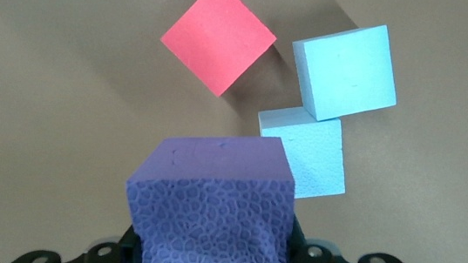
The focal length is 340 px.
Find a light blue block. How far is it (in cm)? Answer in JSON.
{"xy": [344, 68], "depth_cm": 24.7}
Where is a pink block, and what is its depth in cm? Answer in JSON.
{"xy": [218, 39], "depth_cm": 24.4}
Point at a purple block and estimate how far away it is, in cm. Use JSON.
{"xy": [211, 198], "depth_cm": 12.3}
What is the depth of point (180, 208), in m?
0.124
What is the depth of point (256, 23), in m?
0.242
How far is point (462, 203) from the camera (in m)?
0.327
